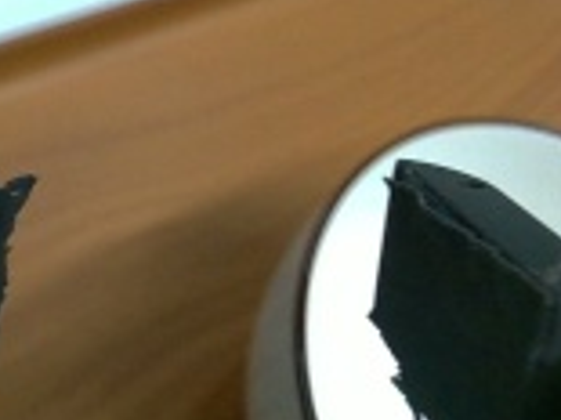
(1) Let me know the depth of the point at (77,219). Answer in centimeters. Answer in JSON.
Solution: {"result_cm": 19.1}
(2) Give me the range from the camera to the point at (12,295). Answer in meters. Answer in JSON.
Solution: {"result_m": 0.175}
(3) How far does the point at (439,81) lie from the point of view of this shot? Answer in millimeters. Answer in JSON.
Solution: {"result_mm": 269}
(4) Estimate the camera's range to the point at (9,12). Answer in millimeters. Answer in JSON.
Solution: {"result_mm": 213}
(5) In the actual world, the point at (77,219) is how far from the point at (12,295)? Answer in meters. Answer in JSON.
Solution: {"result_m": 0.026}
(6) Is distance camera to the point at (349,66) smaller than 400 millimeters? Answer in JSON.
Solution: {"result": true}
